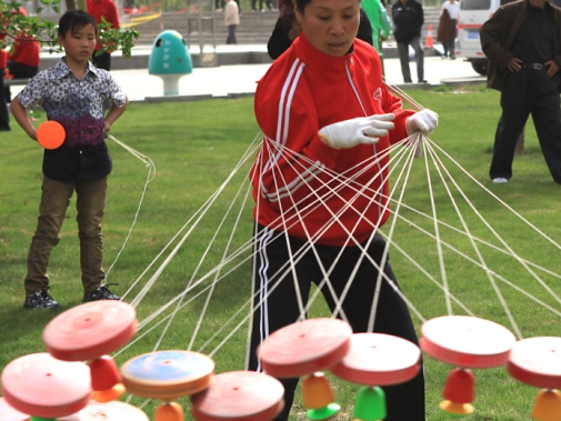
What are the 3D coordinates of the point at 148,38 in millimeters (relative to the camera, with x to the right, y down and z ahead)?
(-4577, -5991, 40760)

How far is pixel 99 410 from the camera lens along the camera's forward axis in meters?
2.57

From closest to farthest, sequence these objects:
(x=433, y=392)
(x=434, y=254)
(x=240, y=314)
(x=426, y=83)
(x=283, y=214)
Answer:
(x=283, y=214), (x=433, y=392), (x=240, y=314), (x=434, y=254), (x=426, y=83)

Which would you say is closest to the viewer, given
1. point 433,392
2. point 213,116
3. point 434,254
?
point 433,392

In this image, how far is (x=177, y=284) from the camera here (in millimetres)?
7370

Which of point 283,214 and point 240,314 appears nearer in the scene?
point 283,214

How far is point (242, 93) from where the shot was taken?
20413 mm

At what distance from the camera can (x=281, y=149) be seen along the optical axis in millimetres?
3408

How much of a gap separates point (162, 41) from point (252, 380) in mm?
18563

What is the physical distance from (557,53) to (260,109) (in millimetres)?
7176

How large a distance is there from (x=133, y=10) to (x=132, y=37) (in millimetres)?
34869

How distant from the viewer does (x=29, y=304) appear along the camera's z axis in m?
6.90

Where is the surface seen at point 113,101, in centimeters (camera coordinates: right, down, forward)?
(-96, -63, 682)

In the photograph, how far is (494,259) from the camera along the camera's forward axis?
299 inches

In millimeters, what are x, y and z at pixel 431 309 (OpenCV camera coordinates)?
(826, 542, 6308)

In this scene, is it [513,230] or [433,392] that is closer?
[433,392]

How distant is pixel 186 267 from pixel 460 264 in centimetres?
184

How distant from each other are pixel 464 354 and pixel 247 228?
6.94 metres

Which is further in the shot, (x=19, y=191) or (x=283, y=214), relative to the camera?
(x=19, y=191)

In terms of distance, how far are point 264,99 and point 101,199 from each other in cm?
362

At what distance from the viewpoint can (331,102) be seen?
3445 mm

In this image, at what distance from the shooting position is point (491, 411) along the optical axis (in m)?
4.74

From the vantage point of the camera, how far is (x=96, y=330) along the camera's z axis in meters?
2.46
